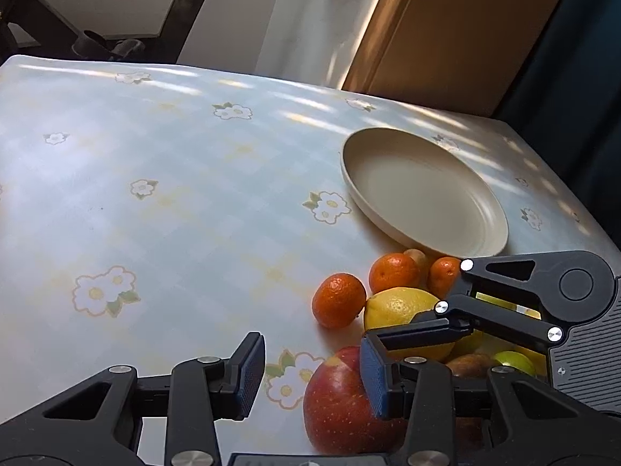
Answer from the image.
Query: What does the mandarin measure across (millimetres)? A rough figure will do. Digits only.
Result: 40
